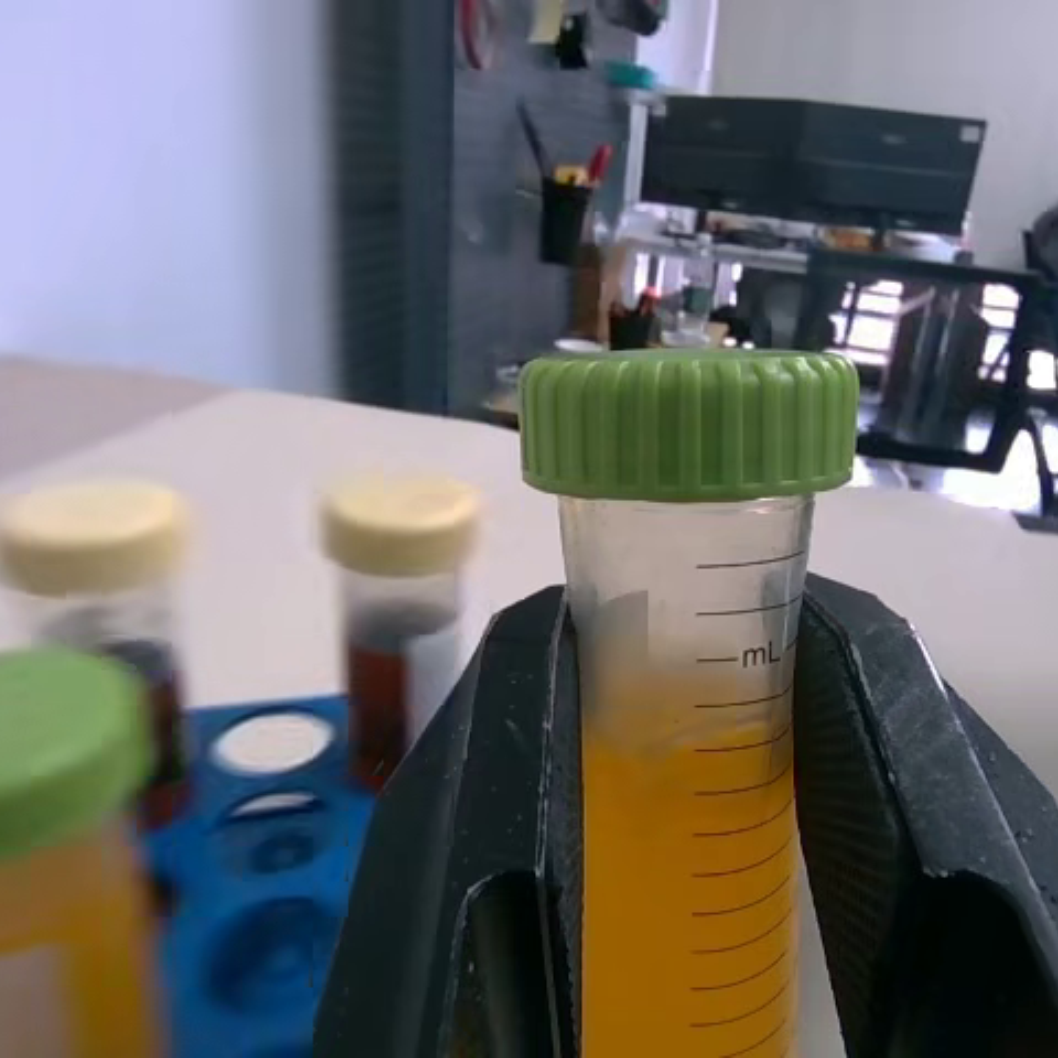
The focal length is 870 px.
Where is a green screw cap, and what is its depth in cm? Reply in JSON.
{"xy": [686, 422], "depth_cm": 7.2}
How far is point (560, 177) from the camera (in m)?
1.229
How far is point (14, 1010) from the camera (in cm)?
11.8
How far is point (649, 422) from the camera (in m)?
0.073
